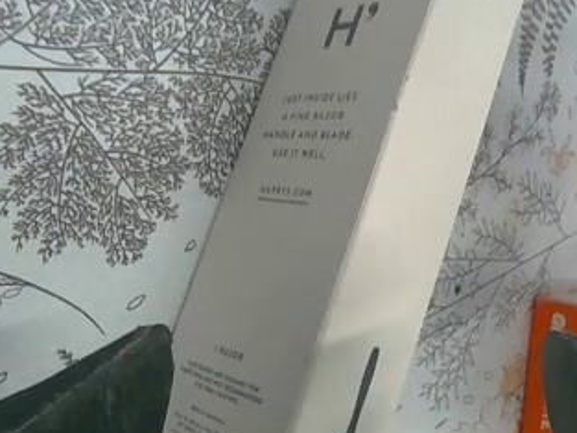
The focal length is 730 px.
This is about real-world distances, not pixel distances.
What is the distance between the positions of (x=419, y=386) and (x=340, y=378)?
11.9 centimetres

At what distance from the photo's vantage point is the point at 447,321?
11.00 inches

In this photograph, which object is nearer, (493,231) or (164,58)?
(164,58)

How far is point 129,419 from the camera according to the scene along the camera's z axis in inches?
5.01

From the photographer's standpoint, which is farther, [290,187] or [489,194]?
[489,194]

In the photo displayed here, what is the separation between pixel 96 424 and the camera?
0.112 metres

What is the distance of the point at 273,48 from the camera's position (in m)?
0.214

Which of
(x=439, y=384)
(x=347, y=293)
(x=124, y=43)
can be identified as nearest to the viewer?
(x=347, y=293)

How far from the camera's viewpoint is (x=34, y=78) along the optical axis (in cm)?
17.2

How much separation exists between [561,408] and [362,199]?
63 millimetres

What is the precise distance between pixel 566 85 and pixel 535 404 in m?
0.146

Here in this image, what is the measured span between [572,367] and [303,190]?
81 mm

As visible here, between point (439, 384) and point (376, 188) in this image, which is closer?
point (376, 188)

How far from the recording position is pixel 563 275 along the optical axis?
0.336 meters

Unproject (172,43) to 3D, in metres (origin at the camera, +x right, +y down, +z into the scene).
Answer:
(-0.029, -0.044, 0.193)

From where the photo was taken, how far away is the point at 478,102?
0.187m

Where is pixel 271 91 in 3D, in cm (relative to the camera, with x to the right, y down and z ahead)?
(-0.4, -3.5, 20.8)

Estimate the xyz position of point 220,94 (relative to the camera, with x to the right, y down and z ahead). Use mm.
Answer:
(-18, -33, 204)

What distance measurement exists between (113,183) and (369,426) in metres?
0.087

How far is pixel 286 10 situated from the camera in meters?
0.216

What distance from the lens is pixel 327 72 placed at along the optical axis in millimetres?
192

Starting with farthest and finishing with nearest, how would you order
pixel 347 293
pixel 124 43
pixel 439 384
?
pixel 439 384 > pixel 124 43 > pixel 347 293
